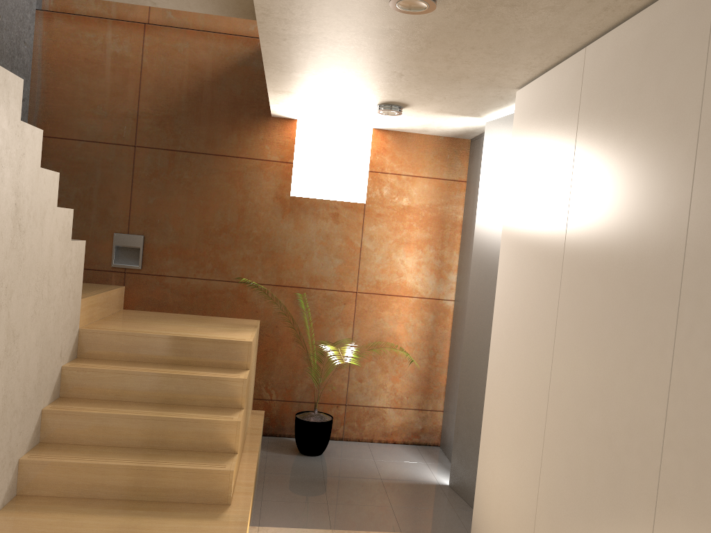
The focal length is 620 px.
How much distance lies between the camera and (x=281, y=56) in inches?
125

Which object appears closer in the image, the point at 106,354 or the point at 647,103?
the point at 647,103

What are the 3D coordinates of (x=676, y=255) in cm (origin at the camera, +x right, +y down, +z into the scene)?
(96, -3, 185)

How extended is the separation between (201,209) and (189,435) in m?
1.99

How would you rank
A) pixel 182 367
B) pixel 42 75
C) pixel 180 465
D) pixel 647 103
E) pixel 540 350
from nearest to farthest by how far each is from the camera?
pixel 647 103
pixel 540 350
pixel 180 465
pixel 182 367
pixel 42 75

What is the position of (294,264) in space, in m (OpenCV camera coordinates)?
(-0.48, -0.01, 4.88)

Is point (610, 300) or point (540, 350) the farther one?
point (540, 350)

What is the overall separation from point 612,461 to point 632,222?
2.69 feet

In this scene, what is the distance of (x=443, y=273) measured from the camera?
5.01 meters

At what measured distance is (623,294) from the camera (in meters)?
2.11

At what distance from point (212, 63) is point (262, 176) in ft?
3.08

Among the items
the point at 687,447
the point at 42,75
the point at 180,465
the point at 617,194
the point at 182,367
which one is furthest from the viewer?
the point at 42,75

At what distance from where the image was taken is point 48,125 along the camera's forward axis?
4636 millimetres

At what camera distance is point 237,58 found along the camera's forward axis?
476 centimetres

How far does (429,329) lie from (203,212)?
2030mm

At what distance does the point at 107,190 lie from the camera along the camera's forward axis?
470 centimetres

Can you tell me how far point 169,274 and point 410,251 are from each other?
1.91m

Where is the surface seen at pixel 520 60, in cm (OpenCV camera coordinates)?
(77, -96, 287)

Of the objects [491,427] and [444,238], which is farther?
[444,238]

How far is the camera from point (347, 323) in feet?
16.2

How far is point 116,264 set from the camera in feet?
15.5

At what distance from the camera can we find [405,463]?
4.60 metres

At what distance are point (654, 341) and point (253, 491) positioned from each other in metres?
2.52
